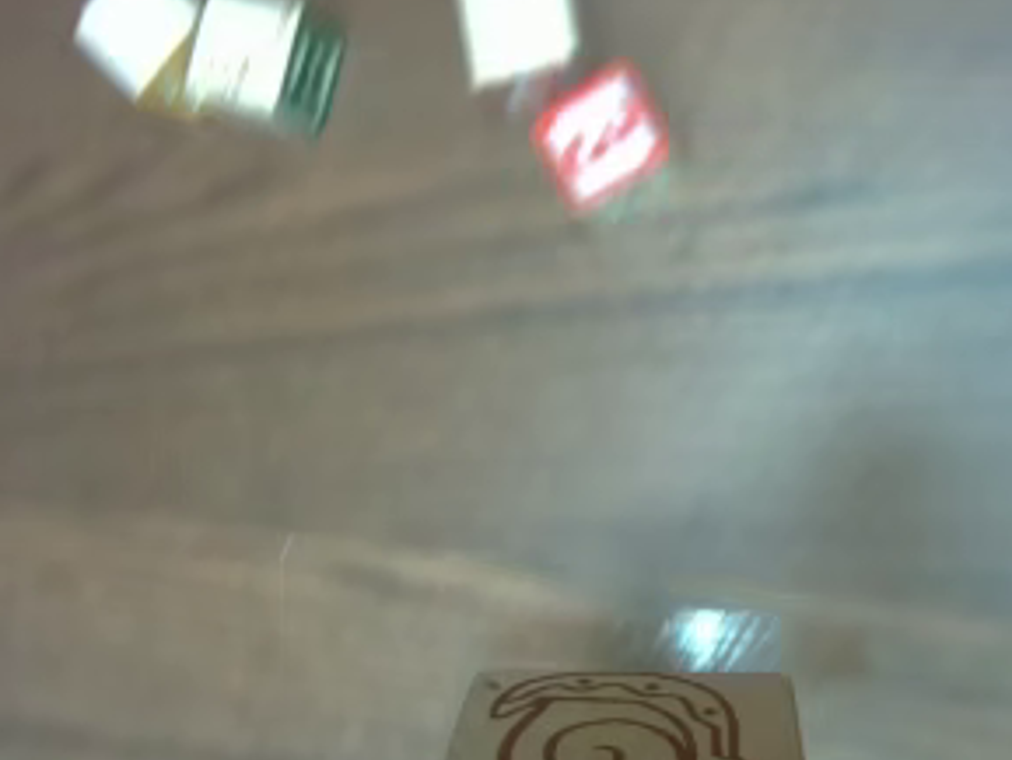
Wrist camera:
Prompt: the depth at the red-faced cube?
Response: 314 mm

Prompt: the red-faced cube, width
Response: 33 mm

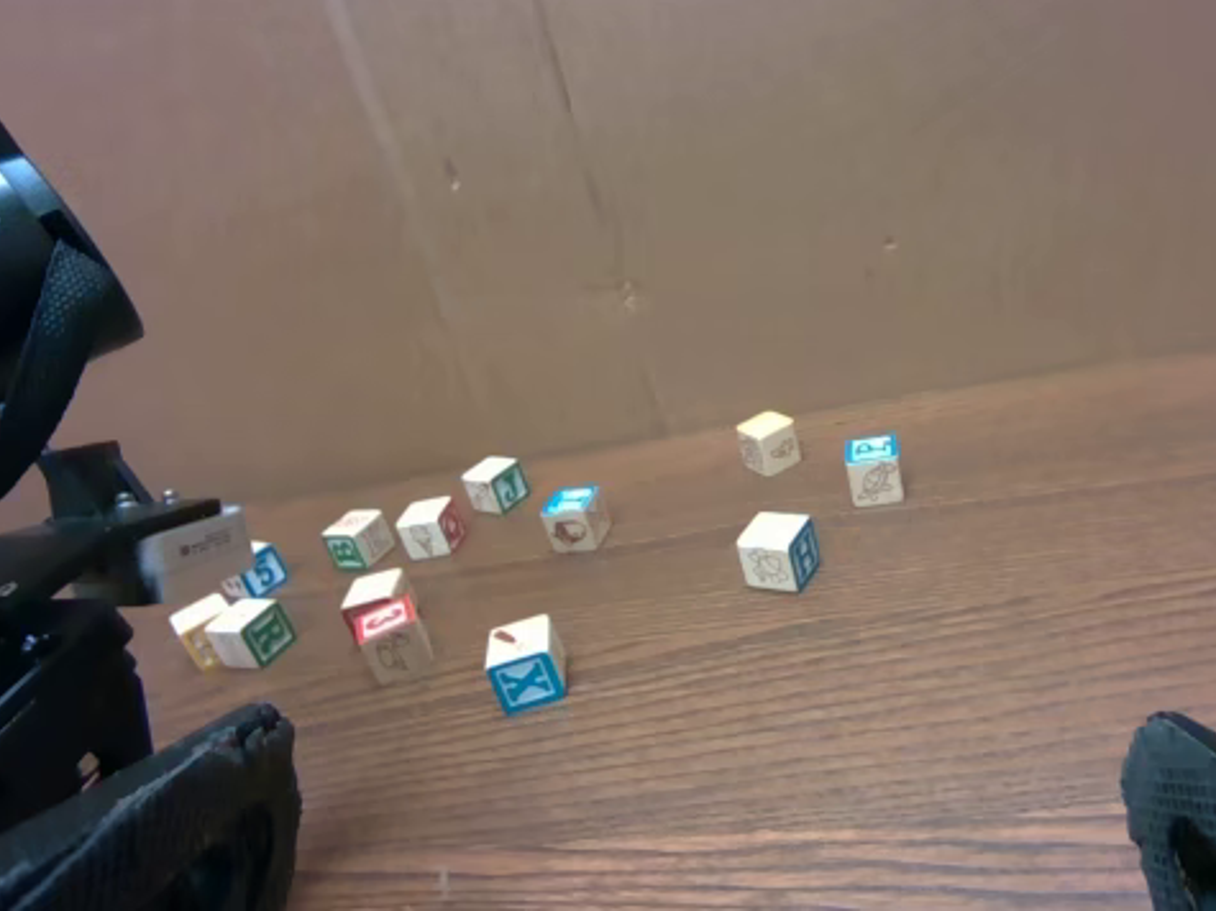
Prompt: the depth at the blue-mark cube at (523,643)?
Response: 397 mm

Prompt: the blue-mark cube at (523,643), width
Response: 37 mm

